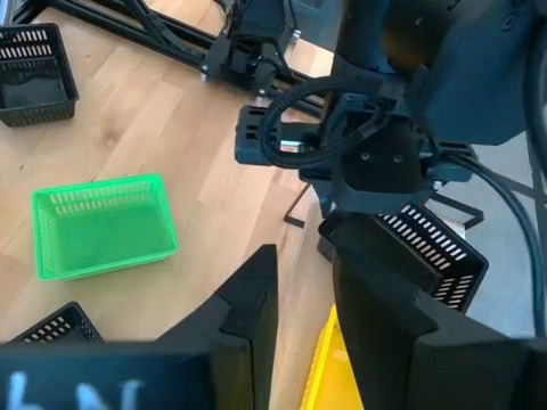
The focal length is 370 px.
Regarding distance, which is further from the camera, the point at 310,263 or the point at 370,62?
the point at 310,263

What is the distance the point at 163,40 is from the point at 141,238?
364 millimetres

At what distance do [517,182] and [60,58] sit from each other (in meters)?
2.141

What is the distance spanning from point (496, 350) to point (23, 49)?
0.730 m

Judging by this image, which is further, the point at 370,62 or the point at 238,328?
the point at 370,62

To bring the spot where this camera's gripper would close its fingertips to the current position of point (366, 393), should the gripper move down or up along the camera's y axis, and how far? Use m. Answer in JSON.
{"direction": "down", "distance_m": 0.024}

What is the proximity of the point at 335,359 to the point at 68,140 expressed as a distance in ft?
1.577

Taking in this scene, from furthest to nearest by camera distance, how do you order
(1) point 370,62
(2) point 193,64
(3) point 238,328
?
1. (2) point 193,64
2. (1) point 370,62
3. (3) point 238,328

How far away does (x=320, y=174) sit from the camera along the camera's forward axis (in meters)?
0.284

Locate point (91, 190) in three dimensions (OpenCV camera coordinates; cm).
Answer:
(-23.3, -1.8, 46.8)

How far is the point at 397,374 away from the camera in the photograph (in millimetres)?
65

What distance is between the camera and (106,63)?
62.6 cm

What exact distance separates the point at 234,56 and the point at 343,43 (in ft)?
1.472

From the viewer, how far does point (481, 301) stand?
1545mm

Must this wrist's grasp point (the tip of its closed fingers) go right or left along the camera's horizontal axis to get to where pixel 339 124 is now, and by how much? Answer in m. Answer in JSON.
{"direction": "right", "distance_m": 0.032}

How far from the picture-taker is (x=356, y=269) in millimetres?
87

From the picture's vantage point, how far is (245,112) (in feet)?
0.909

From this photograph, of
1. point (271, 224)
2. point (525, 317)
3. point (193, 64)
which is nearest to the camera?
point (271, 224)

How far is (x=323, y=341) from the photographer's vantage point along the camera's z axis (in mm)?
299

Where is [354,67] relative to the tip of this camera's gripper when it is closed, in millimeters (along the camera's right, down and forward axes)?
(40, -104, 120)

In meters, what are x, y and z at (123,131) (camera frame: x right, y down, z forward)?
(-0.235, -0.115, 0.574)

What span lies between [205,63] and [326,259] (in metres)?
0.434

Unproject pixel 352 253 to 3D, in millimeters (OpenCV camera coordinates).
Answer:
(21, 13, 100)

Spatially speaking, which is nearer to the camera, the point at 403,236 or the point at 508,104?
the point at 508,104

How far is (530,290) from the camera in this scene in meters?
1.633

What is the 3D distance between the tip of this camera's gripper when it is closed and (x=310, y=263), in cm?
28.0

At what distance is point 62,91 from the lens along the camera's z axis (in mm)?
575
